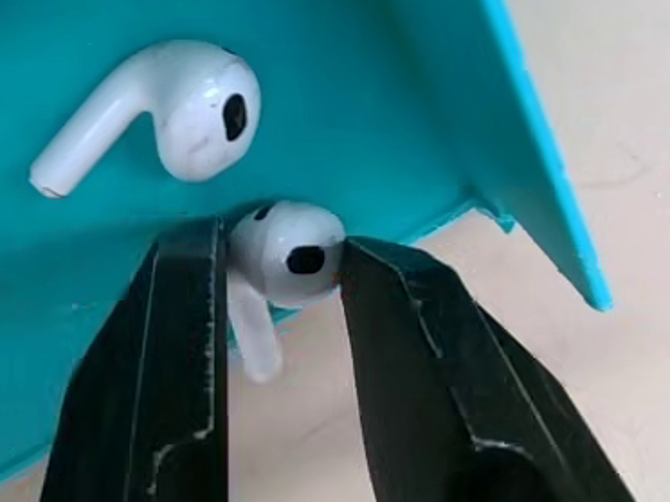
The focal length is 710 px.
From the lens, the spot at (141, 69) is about 3.4 inches away.
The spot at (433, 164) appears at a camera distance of 4.4 inches.
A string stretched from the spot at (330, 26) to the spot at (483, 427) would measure 2.2 inches.
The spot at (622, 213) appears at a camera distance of 5.2 inches.
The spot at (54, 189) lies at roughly 3.6 inches from the camera.
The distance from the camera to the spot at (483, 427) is 2.5 inches.
